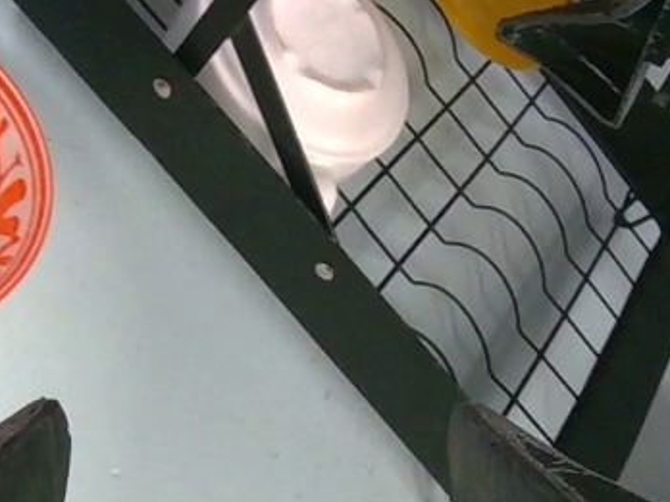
In the depth comparison of the point at (574,27) and the point at (253,152), the closer one is the point at (253,152).
When the point at (549,422) and the point at (262,202) are compared by camera distance, the farther is the point at (549,422).
From the viewpoint of this photo, the point at (218,158) is 32.5 centimetres away.
The camera is separated from the point at (640,154) by 54.2 centimetres.
The point at (538,108) lies at roughly 52.6 centimetres from the camera.
